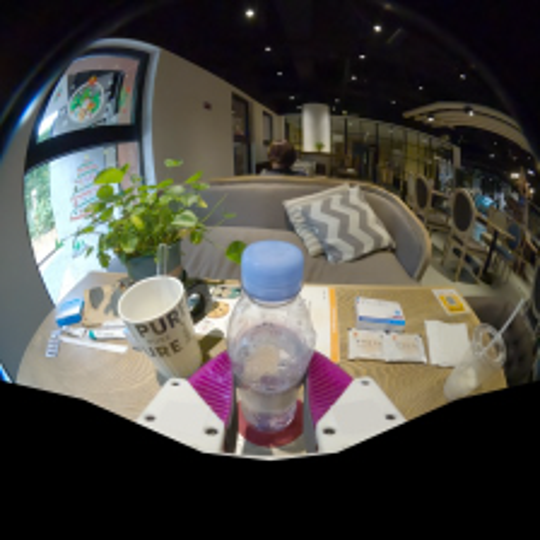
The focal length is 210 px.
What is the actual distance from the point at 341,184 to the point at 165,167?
1.478 m

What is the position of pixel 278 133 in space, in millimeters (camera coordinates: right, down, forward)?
(207, -3941, 5235)

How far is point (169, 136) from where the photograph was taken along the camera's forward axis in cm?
148.9

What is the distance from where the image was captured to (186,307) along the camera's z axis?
0.780ft

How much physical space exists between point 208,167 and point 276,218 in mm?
1647

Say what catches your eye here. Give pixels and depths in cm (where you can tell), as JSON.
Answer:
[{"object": "pale blue cap", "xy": [273, 271], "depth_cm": 8.0}, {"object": "wooden worktop", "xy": [97, 386]}]

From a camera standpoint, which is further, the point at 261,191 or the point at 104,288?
the point at 261,191

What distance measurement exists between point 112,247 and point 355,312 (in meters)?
0.493

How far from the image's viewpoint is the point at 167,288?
0.255 meters

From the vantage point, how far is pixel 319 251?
105.8 centimetres

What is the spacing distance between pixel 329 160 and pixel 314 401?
15.705 ft

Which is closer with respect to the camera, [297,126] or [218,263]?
[218,263]

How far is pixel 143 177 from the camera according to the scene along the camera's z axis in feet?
4.693

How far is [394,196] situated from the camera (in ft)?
3.522

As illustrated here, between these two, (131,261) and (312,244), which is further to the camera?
(312,244)

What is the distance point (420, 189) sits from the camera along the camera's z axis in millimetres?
2077

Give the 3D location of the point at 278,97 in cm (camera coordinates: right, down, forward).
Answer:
(17.0, -411.8, 378.5)

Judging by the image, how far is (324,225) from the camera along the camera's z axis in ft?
3.380
